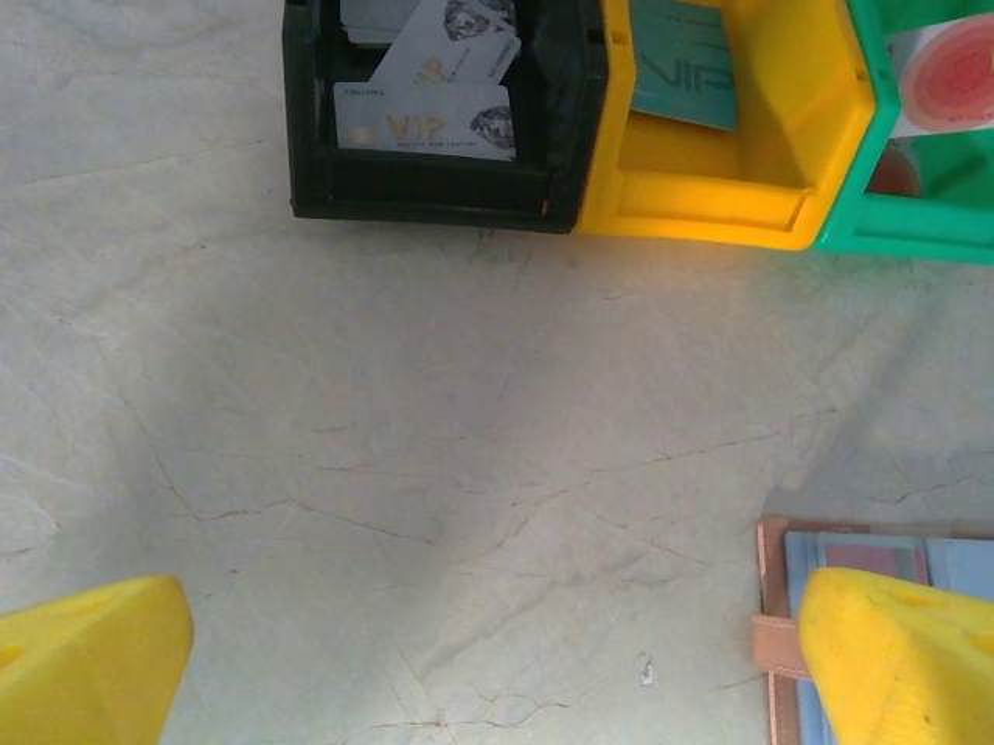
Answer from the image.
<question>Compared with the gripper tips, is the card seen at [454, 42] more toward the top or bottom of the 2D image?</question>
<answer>top</answer>
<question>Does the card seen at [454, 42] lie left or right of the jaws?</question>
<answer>left</answer>
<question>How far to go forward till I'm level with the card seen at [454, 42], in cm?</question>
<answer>~27.6 centimeters</answer>
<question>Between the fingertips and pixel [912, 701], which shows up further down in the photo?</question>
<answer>pixel [912, 701]</answer>
